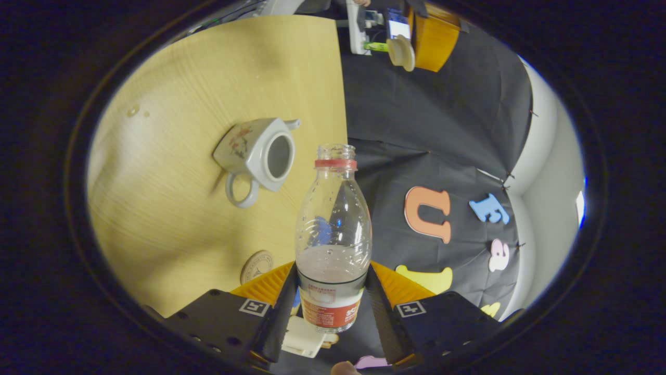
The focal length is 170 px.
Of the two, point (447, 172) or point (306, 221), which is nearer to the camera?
point (306, 221)

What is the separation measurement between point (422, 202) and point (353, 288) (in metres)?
0.767

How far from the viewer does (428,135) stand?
0.774m

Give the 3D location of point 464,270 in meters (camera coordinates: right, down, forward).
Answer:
(0.627, 0.350, 0.550)

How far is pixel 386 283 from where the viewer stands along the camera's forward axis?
0.320 ft

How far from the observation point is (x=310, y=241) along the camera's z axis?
10.3 cm

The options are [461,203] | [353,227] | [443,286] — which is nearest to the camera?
[353,227]

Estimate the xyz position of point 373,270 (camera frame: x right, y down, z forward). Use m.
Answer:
(0.033, 0.056, 0.117)

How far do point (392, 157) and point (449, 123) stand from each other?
1.468 ft

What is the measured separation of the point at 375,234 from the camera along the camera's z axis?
0.685 meters

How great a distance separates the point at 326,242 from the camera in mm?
100

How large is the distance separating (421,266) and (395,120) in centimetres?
80.5

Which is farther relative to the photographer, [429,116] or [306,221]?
[429,116]

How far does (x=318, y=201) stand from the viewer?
10.3 centimetres

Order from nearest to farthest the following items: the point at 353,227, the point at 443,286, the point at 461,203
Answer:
the point at 353,227 < the point at 443,286 < the point at 461,203

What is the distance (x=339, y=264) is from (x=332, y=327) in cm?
7.9

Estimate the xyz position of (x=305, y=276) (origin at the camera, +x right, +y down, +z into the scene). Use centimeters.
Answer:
(-1.7, 5.6, 10.7)

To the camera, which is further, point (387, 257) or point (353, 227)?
point (387, 257)

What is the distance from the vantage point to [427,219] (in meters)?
0.706

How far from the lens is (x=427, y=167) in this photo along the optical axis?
2.583 ft

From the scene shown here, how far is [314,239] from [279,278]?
42 millimetres

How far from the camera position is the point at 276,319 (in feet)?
0.207

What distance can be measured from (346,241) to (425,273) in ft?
2.221
